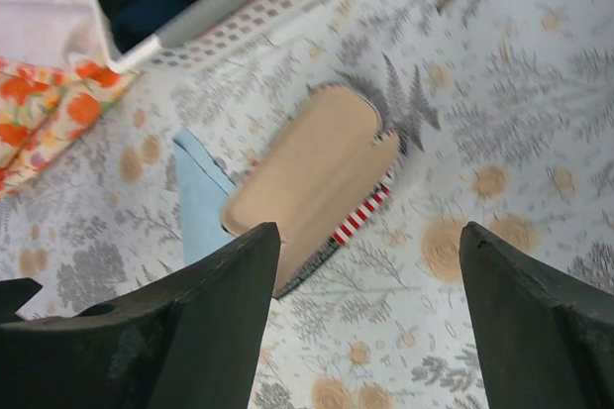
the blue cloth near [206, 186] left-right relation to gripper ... left
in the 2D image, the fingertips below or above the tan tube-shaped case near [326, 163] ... below
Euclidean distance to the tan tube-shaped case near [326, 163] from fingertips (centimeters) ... 17.7
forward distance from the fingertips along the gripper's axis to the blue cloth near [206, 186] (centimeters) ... 17.6
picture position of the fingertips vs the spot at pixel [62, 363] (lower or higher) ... higher
